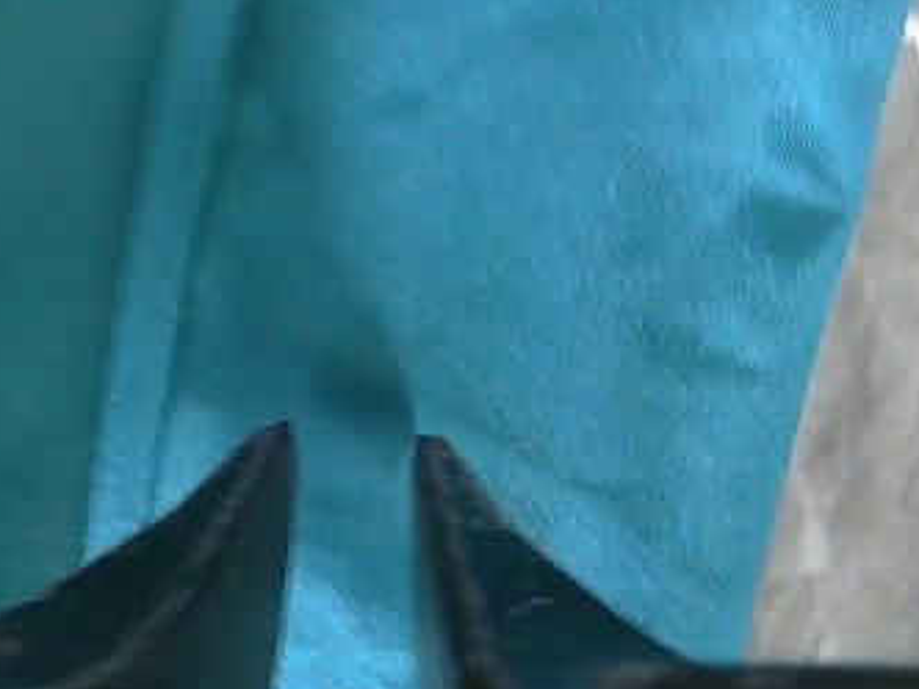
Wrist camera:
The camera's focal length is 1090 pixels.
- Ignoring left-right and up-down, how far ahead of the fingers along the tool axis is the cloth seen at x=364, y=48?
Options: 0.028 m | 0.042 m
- 0.042 m
